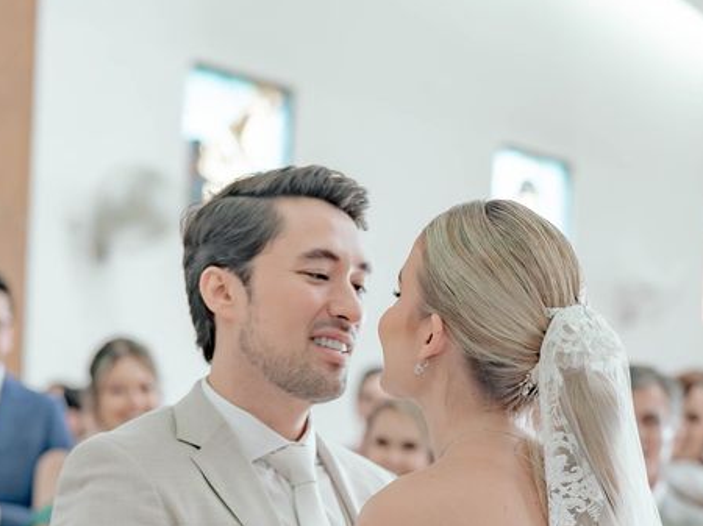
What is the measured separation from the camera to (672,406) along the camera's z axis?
15.6ft

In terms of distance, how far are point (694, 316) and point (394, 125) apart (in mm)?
5903

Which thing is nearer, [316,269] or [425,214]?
[316,269]

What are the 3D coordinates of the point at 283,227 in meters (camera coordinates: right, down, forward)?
(-0.11, -0.06, 2.54)

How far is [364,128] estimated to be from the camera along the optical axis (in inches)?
415

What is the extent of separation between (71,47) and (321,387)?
19.8ft

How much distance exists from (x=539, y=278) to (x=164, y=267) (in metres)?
6.76

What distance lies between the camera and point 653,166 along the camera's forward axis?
14.7 metres

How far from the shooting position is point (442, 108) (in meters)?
11.4

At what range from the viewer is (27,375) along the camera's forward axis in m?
7.85

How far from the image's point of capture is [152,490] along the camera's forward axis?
2.33 m

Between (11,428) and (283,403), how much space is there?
265 centimetres

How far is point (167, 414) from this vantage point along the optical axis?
2513mm

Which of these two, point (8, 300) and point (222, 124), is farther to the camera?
point (222, 124)

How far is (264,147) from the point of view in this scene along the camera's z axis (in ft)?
31.6

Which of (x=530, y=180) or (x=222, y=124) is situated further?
(x=530, y=180)

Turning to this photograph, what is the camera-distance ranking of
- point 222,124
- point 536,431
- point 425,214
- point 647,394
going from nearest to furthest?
1. point 536,431
2. point 647,394
3. point 222,124
4. point 425,214

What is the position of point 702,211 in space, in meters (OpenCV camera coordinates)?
(3.56, -0.52, 15.83)

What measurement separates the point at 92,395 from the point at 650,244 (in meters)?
10.3

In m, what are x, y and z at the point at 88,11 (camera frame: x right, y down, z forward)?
(-1.39, -1.33, 8.29)

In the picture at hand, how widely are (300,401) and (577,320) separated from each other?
0.56 m

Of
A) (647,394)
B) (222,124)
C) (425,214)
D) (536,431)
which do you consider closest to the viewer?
(536,431)

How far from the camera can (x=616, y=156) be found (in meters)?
14.0
